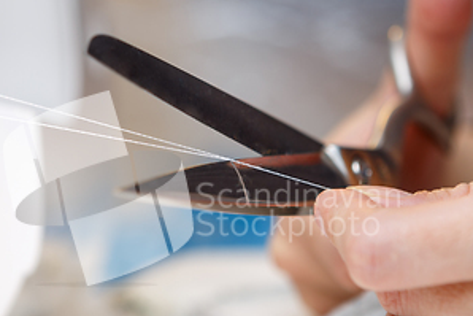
The scissors blade at (202, 99) lies at roughly three hundred millimetres from the camera.
A grasp on the scissors requires a jaw opening of about ninety-three millimetres.
The scissors lies at roughly three hundred fifteen millimetres from the camera.
The longest visible dimension of the scissors blade at (202, 99) is one hundred three millimetres.
